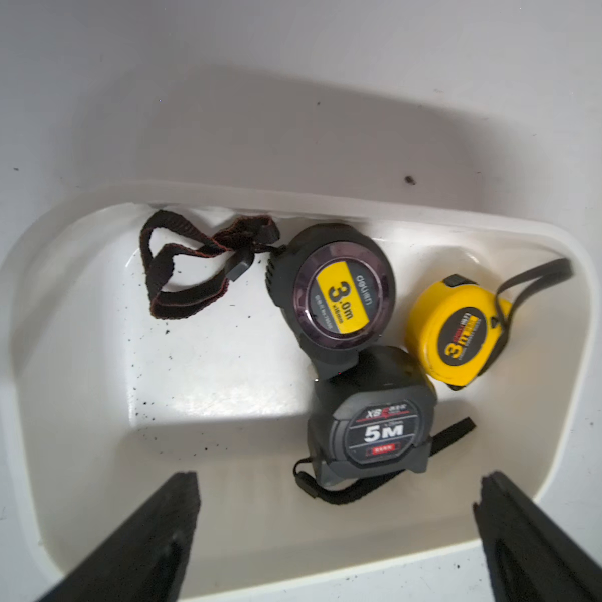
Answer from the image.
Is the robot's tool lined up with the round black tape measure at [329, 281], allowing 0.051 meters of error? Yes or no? yes
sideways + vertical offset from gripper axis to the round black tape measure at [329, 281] 0.004 meters to the left, 0.024 meters up
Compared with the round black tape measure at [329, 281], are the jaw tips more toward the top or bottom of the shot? bottom
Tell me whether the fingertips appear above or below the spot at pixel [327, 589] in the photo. above
